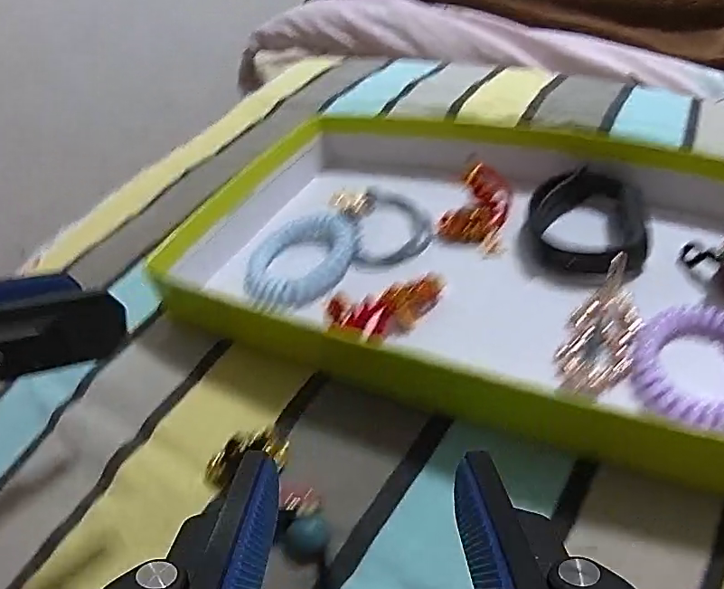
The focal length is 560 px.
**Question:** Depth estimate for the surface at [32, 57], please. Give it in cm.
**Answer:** Approx. 101 centimetres.

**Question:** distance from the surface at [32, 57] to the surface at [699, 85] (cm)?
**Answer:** Approx. 125 centimetres.

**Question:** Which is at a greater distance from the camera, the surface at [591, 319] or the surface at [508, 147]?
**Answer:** The surface at [508, 147].

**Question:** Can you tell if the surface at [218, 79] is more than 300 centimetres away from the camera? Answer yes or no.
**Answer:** No.

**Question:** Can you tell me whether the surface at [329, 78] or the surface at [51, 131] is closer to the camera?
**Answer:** The surface at [329, 78].

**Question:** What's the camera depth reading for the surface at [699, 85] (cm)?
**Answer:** Approx. 42 centimetres.

